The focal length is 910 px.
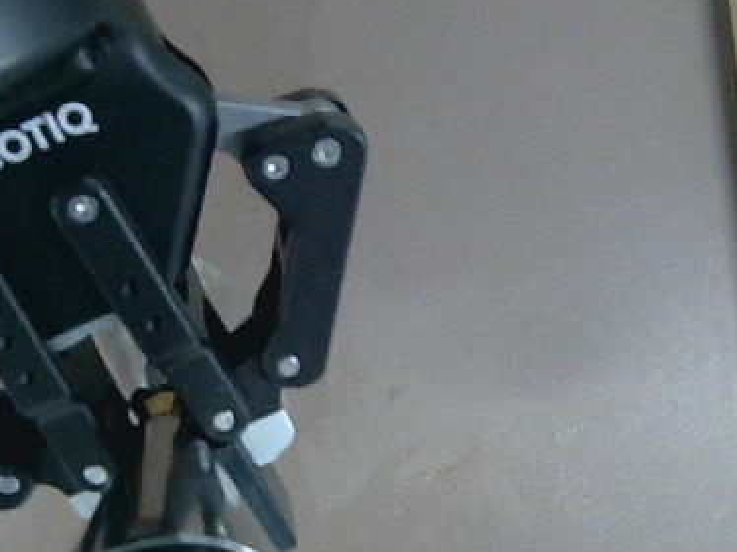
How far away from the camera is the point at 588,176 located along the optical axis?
0.37 meters

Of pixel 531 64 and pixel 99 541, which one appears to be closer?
pixel 99 541

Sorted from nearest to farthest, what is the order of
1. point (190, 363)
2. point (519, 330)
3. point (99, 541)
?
point (99, 541)
point (190, 363)
point (519, 330)

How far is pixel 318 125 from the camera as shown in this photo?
0.13 m

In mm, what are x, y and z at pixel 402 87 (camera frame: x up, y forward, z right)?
(72, 354, 13)

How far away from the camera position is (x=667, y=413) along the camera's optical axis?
37.7 centimetres

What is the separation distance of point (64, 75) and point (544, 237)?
0.27 m

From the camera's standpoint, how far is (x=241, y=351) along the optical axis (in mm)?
156

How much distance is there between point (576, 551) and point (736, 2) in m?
0.23

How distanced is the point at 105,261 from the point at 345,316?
22.6 cm

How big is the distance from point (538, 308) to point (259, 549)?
0.819 feet

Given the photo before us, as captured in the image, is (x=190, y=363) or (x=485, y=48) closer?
(x=190, y=363)

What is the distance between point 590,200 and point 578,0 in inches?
3.03

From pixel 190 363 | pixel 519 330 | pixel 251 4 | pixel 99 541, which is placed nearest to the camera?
pixel 99 541

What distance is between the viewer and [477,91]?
0.36 metres

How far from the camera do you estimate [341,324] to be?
35.5 cm

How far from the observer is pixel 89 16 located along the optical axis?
0.12 m

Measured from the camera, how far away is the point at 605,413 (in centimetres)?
37.3

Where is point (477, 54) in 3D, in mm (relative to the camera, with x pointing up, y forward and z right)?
(85, 358, 42)

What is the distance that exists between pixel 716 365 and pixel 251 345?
0.904 feet

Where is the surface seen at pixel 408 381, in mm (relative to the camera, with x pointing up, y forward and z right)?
(-42, 360, 16)

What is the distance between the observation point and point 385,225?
14.00 inches

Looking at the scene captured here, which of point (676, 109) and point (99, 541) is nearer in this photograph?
point (99, 541)
